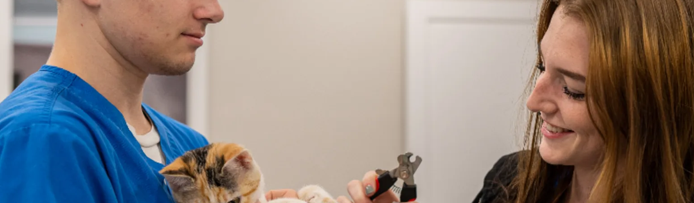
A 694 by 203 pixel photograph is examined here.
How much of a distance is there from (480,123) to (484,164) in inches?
9.0

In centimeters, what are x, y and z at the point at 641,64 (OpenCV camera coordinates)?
(44, -6, 127)

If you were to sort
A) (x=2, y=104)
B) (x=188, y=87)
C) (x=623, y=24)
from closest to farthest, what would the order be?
(x=2, y=104) → (x=623, y=24) → (x=188, y=87)

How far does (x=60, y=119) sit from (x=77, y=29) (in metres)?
0.21

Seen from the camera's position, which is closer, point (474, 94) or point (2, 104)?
point (2, 104)

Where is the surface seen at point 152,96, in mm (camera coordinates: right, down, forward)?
(-1127, -26, 4810)

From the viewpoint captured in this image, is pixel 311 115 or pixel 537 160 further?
pixel 311 115

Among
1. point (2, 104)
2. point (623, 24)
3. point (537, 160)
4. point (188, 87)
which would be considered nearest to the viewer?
point (2, 104)

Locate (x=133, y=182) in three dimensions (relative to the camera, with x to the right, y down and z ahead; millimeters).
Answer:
(-285, 108, 1107)

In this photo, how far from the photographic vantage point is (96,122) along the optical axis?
43.1 inches

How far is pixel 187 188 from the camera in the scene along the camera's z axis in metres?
1.12

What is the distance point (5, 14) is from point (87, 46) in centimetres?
305

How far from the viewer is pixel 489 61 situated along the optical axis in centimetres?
445

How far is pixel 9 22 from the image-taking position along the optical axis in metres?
3.91

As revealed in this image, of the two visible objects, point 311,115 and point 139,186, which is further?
point 311,115

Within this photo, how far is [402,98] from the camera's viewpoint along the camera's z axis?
4.49m

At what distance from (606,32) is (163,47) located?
0.66 meters

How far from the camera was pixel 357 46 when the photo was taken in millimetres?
4408

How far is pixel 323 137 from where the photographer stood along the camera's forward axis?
436 centimetres

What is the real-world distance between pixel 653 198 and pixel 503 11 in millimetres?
3171

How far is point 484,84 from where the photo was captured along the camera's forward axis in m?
4.44

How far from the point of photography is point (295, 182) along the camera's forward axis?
170 inches

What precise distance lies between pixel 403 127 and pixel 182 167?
3.41 metres
